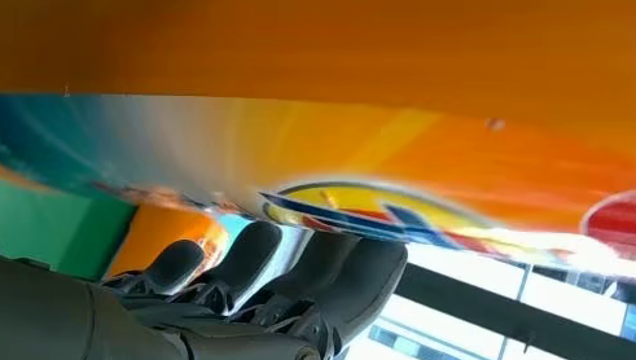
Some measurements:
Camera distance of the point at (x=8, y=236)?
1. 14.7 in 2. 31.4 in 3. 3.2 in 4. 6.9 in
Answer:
1.
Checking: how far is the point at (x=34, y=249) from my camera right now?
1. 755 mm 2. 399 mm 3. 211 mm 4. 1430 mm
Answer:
2.
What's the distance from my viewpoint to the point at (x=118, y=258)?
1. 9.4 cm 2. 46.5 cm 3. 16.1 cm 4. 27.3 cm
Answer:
2.
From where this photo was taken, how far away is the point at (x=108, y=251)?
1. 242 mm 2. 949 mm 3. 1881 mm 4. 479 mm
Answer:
4.
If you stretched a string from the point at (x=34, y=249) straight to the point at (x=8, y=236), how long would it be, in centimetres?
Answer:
2.8 cm
